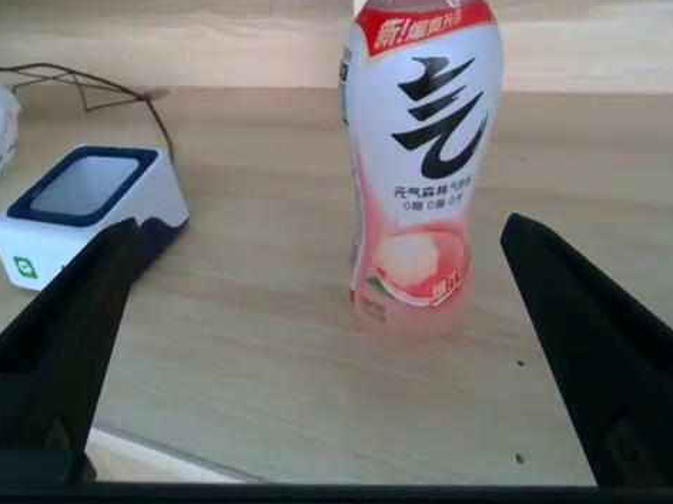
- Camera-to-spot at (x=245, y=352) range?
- about 262 mm
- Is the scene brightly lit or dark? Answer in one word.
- Bright
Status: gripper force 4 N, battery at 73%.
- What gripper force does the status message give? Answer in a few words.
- 4 N
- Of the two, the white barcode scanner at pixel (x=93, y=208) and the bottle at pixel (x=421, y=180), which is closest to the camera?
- the bottle
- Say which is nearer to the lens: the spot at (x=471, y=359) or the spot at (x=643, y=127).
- the spot at (x=471, y=359)
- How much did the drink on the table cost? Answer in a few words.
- Can't tell from the photo.
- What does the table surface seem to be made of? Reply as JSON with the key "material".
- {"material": "wood"}
